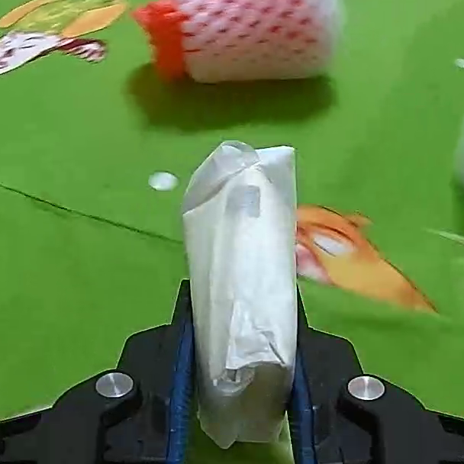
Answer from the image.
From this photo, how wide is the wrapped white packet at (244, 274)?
2.3 cm.
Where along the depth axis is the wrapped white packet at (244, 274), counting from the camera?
9.2 cm.
